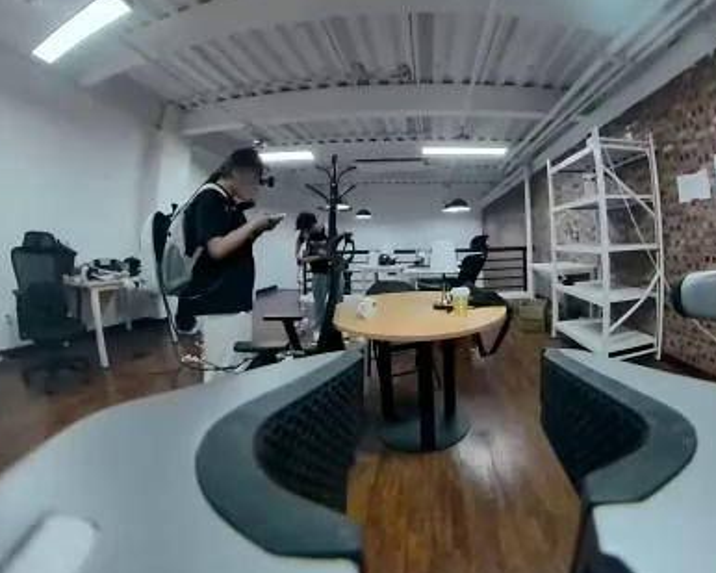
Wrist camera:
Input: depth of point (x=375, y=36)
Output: 6.2 ft
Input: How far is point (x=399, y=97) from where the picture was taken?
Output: 8.8 ft
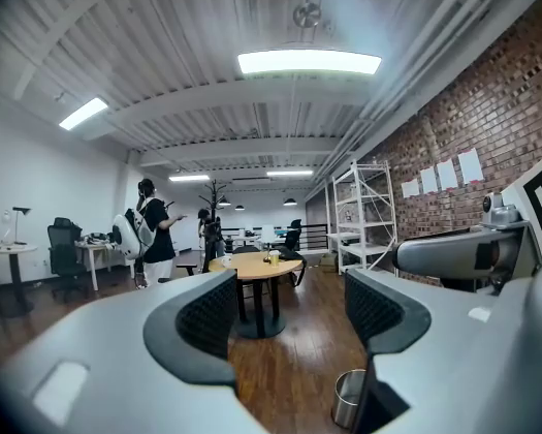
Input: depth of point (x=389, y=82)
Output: 3.3 ft
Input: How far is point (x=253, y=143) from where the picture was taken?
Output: 10.3 ft
